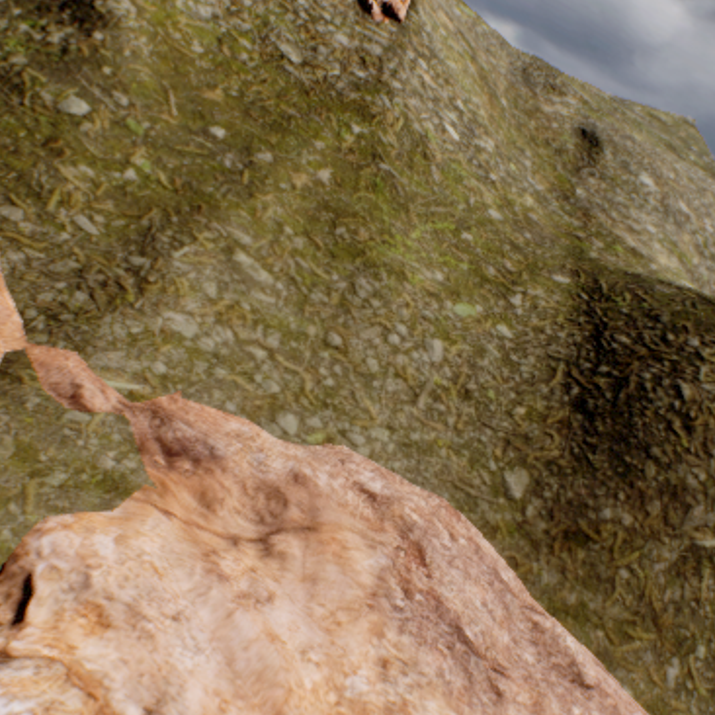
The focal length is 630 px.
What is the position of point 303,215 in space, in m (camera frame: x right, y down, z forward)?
(-2.48, -7.08, 32.59)

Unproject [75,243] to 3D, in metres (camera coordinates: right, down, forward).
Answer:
(-11.10, -4.50, 26.95)

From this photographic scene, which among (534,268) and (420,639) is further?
(534,268)

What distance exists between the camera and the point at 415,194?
125 feet

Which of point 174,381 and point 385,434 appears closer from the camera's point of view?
point 174,381

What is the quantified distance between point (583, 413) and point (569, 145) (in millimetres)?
37312

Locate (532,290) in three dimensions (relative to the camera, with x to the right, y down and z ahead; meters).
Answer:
(10.30, -3.89, 35.64)

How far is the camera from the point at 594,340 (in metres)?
32.2

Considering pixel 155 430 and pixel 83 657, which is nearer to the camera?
pixel 83 657

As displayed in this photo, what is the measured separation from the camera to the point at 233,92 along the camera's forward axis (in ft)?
123

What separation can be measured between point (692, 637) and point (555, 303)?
1834 centimetres

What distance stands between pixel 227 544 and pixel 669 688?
59.1 ft

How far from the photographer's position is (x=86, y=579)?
58.0ft

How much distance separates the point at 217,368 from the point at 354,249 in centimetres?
1083

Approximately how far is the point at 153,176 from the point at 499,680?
26234 millimetres

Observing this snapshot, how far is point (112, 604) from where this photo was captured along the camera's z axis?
56.5 feet

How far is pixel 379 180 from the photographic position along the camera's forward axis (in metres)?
37.2

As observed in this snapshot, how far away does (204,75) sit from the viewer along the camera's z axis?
1484 inches

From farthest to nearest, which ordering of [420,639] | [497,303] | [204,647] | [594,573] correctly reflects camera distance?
[497,303], [594,573], [420,639], [204,647]

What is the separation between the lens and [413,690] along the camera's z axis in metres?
17.7

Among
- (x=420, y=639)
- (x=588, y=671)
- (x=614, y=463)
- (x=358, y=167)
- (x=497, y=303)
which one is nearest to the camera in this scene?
(x=420, y=639)

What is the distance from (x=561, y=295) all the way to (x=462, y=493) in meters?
15.2

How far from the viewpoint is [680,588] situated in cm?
2483
